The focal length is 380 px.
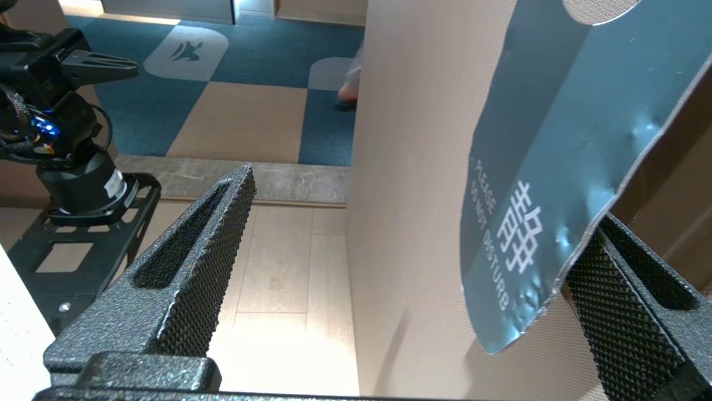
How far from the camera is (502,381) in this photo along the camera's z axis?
0.252 meters

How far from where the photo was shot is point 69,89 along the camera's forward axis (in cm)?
44.8

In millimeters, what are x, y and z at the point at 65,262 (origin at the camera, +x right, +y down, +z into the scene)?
(-392, 84, 521)

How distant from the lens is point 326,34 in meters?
2.695

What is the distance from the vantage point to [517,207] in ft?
0.404

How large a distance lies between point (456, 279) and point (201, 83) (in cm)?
203.9

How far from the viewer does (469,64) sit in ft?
1.029

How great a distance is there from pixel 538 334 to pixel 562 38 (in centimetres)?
17.1

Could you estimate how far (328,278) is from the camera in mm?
1188

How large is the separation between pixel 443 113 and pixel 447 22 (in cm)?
8.4

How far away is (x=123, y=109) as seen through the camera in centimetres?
179.8

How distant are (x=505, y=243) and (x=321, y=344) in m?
0.986

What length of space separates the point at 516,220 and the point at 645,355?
0.187ft

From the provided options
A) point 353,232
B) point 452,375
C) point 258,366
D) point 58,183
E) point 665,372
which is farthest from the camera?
point 353,232

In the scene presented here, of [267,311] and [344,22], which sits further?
[344,22]

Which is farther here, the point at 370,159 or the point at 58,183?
the point at 370,159

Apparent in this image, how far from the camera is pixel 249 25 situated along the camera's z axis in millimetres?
2691

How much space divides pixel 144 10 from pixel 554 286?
311.1cm

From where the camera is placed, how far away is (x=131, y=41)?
7.672 ft

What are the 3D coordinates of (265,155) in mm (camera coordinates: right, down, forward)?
(-375, -187, 1611)

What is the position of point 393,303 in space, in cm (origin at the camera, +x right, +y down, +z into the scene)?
(5.8, 15.7, 58.5)

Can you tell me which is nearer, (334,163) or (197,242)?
(197,242)

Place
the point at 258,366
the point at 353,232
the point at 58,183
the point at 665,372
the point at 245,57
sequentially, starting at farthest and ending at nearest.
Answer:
the point at 245,57
the point at 353,232
the point at 258,366
the point at 58,183
the point at 665,372
